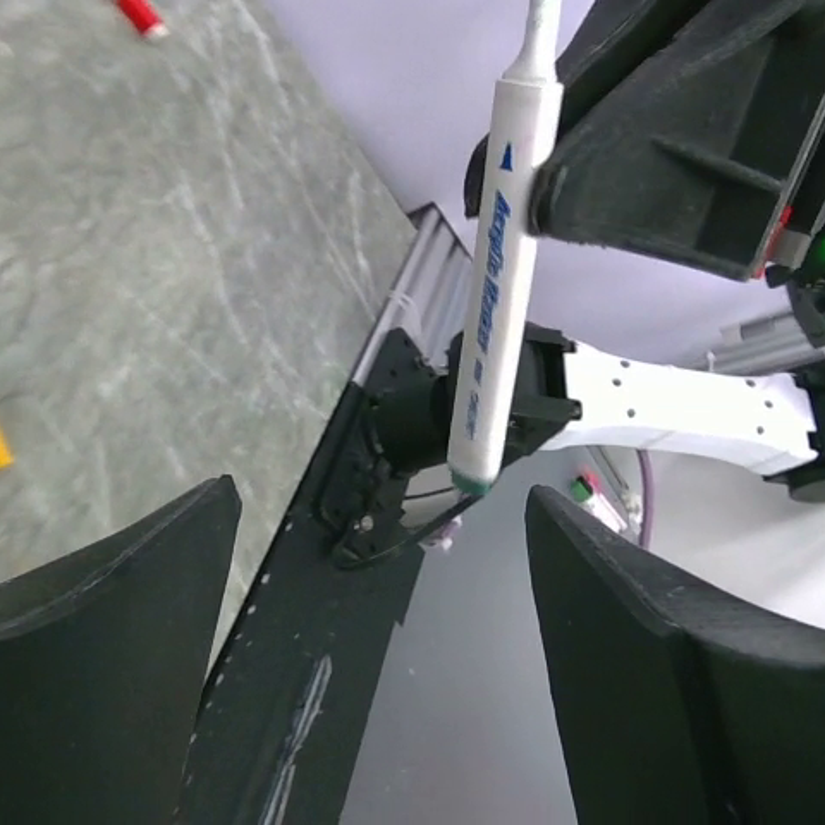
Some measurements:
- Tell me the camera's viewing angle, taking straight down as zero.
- 57 degrees
